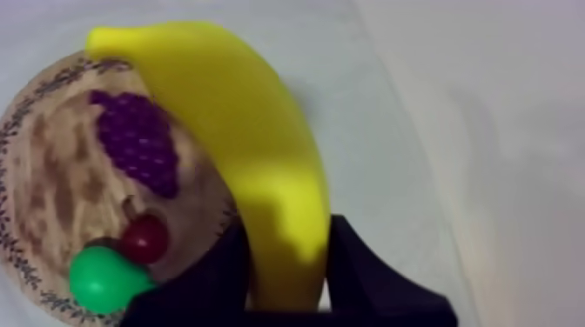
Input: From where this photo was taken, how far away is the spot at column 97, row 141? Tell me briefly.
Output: Estimated at 30.5 cm.
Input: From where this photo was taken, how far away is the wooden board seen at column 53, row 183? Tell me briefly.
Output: Estimated at 28.4 cm.
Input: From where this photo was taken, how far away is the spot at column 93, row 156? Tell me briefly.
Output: Estimated at 30.2 cm.
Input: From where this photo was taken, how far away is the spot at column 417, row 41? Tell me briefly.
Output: Estimated at 37.8 cm.
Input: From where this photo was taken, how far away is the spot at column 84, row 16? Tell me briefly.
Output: Estimated at 30.2 cm.
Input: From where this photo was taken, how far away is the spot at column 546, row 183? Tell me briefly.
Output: Estimated at 30.8 cm.
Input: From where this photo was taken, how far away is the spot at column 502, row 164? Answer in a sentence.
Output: The depth is 35.1 cm.
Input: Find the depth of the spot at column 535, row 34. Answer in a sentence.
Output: I'd say 25.5 cm.
